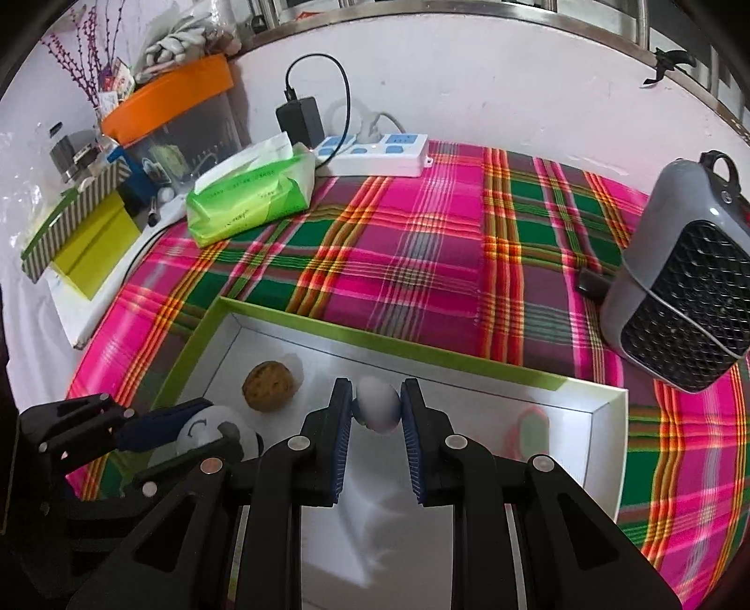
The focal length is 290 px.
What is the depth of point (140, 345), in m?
0.204
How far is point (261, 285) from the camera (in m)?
0.213
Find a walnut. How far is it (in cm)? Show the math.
Position in the image: (271, 385)
Edges: (252, 368), (284, 406)
Span in pixels = √((284 - 252)² + (406 - 368)²) = 50 px
Actual span ≈ 2.6 cm
Distance = focal length · actual span / span in pixels = 290 · 2.6 / 50 = 15.1 cm
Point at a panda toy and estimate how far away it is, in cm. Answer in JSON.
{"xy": [210, 430], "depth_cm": 11.3}
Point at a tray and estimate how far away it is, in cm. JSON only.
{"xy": [375, 334], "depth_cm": 13.4}
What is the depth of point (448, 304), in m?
0.182
